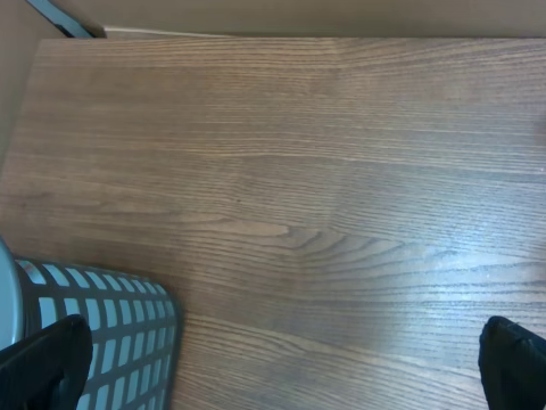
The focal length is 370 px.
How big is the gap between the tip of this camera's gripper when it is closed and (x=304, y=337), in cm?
34.2

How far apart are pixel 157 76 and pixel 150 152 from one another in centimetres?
11.5

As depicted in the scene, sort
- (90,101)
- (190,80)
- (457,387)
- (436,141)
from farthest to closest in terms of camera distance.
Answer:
1. (90,101)
2. (190,80)
3. (436,141)
4. (457,387)

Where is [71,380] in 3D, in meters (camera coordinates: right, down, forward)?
(-0.046, 0.040, 0.085)

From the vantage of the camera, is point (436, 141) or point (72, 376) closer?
point (72, 376)

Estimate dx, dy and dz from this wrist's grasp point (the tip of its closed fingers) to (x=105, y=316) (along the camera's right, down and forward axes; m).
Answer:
(-0.132, 0.052, 0.194)

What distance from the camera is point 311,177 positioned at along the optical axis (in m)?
0.452

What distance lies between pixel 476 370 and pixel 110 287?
1.185 ft

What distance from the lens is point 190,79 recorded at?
20.67 inches

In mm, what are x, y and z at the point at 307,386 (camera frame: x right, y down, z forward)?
(38, 200, 404)

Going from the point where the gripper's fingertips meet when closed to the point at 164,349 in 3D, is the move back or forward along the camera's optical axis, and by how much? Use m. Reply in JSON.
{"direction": "forward", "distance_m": 0.295}

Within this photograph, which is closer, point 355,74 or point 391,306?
point 391,306

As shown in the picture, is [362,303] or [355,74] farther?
[355,74]

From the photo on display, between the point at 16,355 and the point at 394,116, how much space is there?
44.1 centimetres

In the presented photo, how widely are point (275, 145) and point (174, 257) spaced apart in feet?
0.635

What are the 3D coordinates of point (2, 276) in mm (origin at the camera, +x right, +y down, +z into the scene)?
(-141, 37, 194)

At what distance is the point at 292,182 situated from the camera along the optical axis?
45.7 cm

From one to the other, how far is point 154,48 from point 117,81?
0.074 m

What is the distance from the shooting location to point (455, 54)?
437 millimetres

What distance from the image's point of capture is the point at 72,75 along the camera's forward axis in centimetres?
58.2

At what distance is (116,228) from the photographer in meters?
0.506

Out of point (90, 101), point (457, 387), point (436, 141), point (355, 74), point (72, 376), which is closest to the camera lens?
point (72, 376)

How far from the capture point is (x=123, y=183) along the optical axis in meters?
0.518

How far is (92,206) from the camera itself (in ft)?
1.716

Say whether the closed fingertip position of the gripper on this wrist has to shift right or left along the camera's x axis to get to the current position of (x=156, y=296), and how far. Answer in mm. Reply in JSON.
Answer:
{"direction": "left", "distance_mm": 123}

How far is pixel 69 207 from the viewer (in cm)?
53.3

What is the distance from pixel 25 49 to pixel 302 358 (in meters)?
0.626
